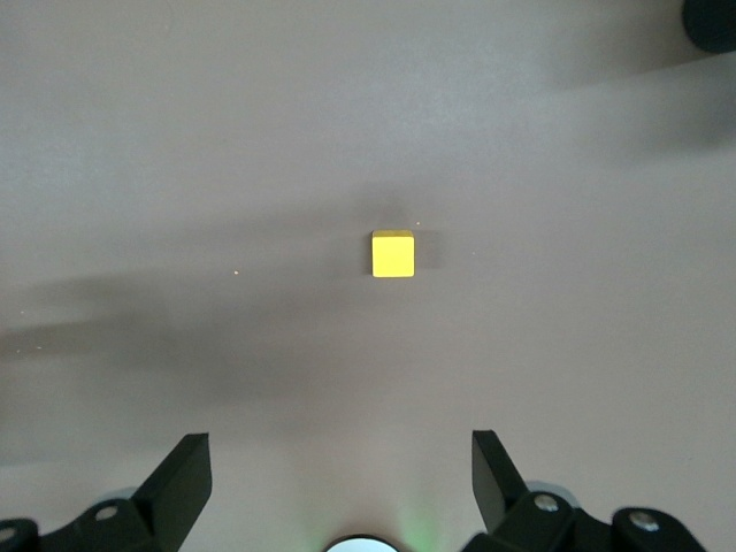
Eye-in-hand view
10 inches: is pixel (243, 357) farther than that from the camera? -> Yes.
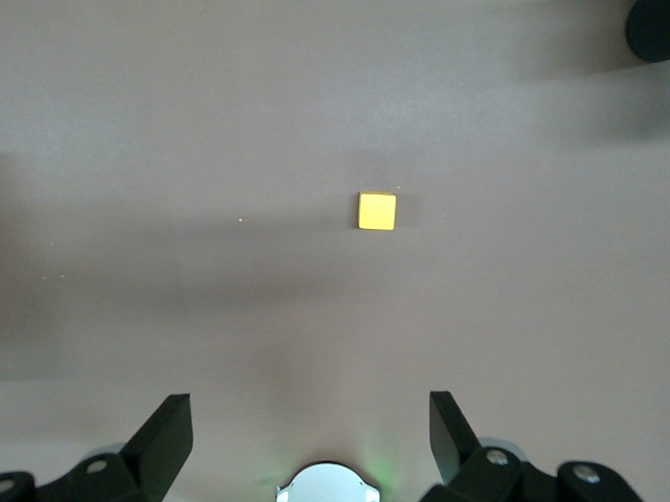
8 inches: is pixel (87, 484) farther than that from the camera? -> No.
